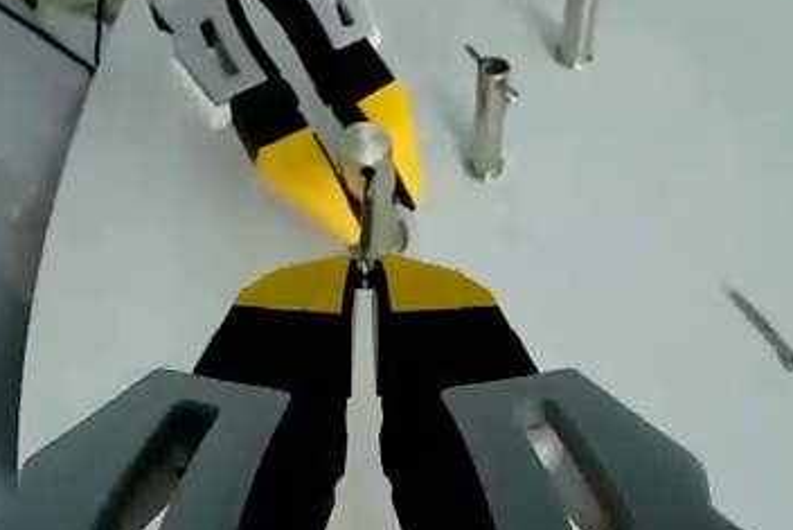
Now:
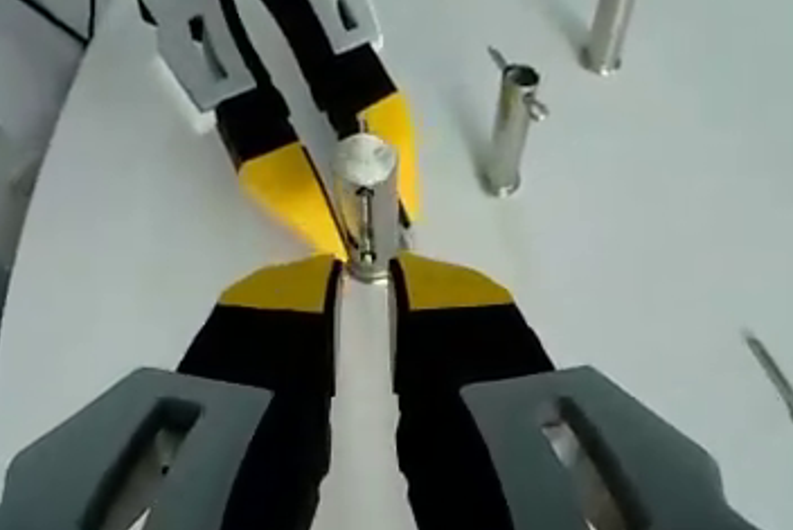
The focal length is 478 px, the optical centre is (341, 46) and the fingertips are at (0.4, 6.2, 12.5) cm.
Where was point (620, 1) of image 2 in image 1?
out of view
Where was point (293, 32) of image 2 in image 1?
[296, 32]
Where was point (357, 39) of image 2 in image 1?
[354, 35]
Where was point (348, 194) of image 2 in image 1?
[355, 172]
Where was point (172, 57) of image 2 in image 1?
[187, 58]
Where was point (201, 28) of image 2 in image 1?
[212, 30]
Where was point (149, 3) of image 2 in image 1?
[162, 11]
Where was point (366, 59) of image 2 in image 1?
[364, 53]
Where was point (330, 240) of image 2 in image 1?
[343, 218]
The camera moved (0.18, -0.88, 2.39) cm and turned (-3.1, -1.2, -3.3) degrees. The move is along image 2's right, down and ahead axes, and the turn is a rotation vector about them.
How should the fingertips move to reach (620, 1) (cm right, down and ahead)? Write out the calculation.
Same point in image 1: out of view, so can't triangulate
Depth ≈ 21.2 cm
Right of the camera ≈ 14.2 cm
Down from the camera ≈ -2.3 cm
From the fingertips = (right, down, depth) - fingertips = (14.2, -2.3, 21.2) - (0.4, 6.2, 12.5) = (13.8, -8.5, 8.7) cm
Between the fingers? no
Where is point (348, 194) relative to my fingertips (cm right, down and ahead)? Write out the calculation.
Same point in image 1: (355, 172)
Lens distortion: small
Without the rotation = (355, 172) rotated by (3.1, 1.2, 3.3) degrees = (358, 146)
Parallax in y = 146 - 194 = -48 px
Pixels from centre = 146 - 46 = 100 px
Depth = (focal length * move down - pixels from centre * move ahead) / parallax = (478 * (-0.88) - 100 * 2.39) / (-48) = (-420.64 - 239) / (-48) = -659.64 / (-48) = 13.7 cm
Right of the camera = (x - centre x) * depth / focal length = (348 - 341) * 13.7 / 478 = 0.2 cm
Down from the camera = (y - centre y) * depth / focal length = (194 - 46) * 13.7 / 478 = 4.2 cm
From the fingertips = (right, down, depth) - fingertips = (0.2, 4.2, 13.7) - (0.4, 6.2, 12.5) = (-0.2, -2.0, 1.2) cm
Between the fingers? maybe
